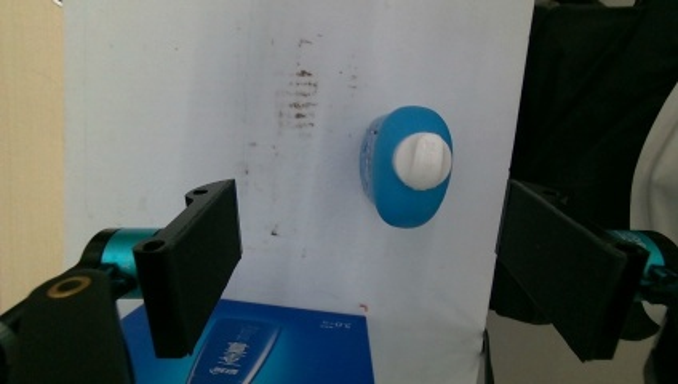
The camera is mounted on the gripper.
Question: How wide is the white cap, so I know how far to open the claw, in meters? Answer in a sentence.
Answer: The white cap is approximately 0.031 m in width.

Question: Could you estimate how far the white cap is from the camera, in meters? Answer in a sentence.
Answer: The distance between the camera and the white cap comes out to 0.191 m.

